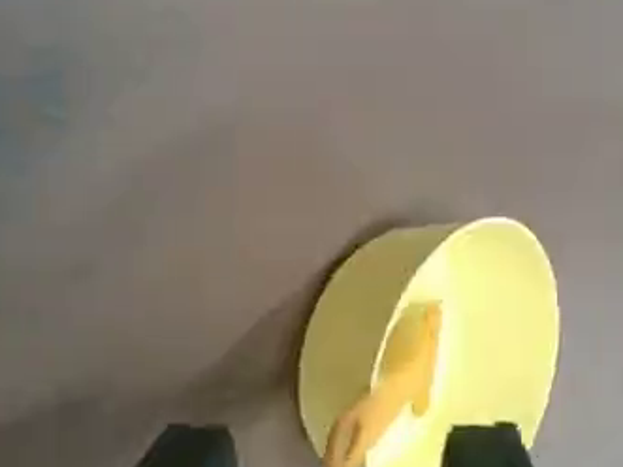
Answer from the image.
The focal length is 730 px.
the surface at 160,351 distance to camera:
9 inches
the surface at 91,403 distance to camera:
8 inches
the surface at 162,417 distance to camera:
9 inches
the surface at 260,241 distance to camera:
9 inches
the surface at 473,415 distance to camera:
12 inches
